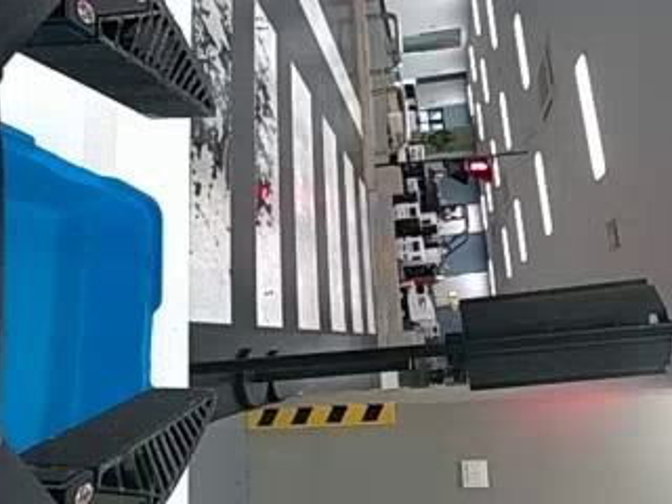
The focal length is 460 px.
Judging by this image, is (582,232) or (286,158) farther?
(582,232)

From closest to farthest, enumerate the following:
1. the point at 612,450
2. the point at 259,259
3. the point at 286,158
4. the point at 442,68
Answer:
the point at 612,450, the point at 259,259, the point at 286,158, the point at 442,68

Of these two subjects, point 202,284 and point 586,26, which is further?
point 586,26

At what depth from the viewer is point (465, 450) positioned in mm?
2185

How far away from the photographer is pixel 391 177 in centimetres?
737.1

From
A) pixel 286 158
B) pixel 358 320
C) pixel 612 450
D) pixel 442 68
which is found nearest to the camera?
pixel 612 450

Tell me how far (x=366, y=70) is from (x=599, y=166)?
4227 millimetres

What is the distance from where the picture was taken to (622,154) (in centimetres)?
364.7

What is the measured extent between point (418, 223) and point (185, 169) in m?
8.285

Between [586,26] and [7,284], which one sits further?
[586,26]

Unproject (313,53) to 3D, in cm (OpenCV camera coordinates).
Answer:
(-21.1, -201.4, 464.9)

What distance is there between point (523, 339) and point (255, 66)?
251.0 centimetres

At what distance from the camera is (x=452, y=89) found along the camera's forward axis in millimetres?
8115

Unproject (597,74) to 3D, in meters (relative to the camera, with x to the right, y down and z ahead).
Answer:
(2.459, -1.676, 4.020)

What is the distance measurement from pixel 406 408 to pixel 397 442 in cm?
17.0

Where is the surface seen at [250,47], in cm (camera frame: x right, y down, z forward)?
(-54.9, -134.8, 305.4)

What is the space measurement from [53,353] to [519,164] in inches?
289.95

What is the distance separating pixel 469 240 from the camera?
29.004ft

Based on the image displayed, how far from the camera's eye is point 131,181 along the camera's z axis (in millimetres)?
606

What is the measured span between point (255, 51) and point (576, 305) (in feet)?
8.563

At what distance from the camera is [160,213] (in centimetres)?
52.8

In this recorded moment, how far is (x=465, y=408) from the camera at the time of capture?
221.8cm

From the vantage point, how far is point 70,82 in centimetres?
52.6
